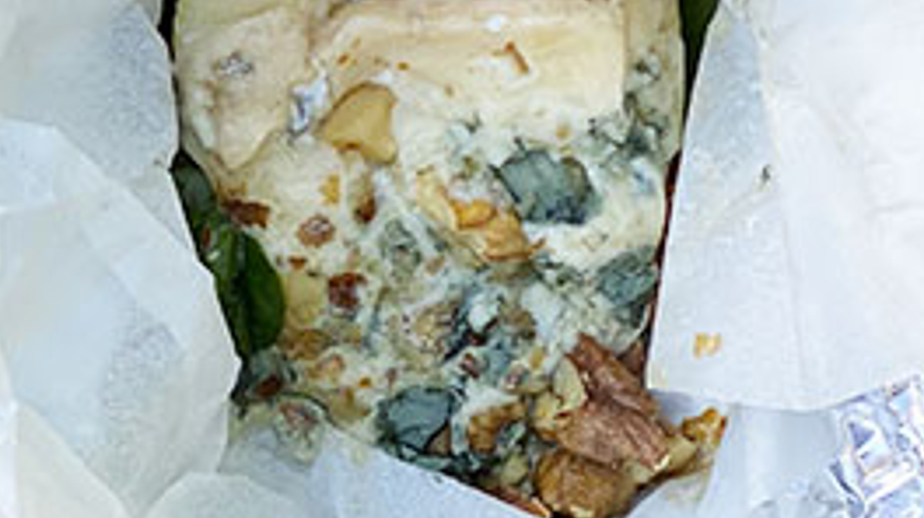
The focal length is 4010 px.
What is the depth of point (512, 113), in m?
0.698
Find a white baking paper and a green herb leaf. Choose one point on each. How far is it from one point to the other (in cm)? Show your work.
White baking paper: at (36, 215), depth: about 69.8 cm
Green herb leaf: at (232, 267), depth: about 71.7 cm
Difference across the image: about 3.6 cm
Depth difference = 71.7 - 69.8 = 1.9 cm
Total distance = sqrt(difference across the image^2 + depth difference^2) = sqrt(3.6^2 + 1.9^2) = 4.1 cm
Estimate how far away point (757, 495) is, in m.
0.693
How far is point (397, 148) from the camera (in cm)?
70.8
